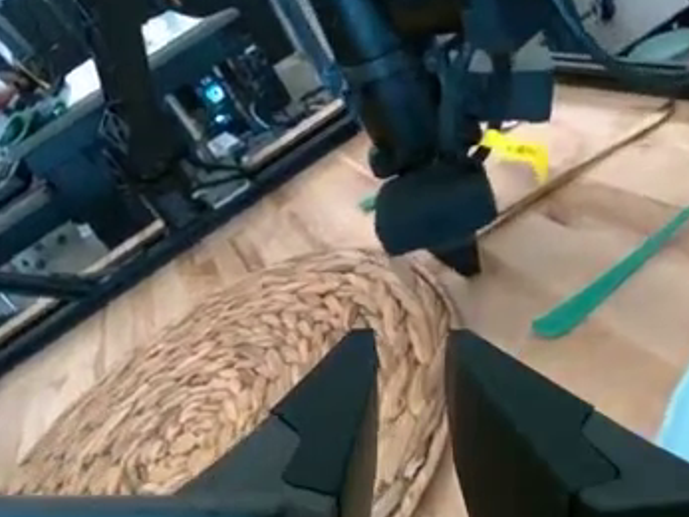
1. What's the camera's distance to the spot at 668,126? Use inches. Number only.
17.4
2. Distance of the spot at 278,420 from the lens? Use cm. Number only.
7.2
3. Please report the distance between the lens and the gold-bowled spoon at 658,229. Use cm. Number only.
36.2
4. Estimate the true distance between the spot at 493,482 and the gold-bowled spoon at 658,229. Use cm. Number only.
32.6
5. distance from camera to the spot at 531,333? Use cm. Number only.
34.9
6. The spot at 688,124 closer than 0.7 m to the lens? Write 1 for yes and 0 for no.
1
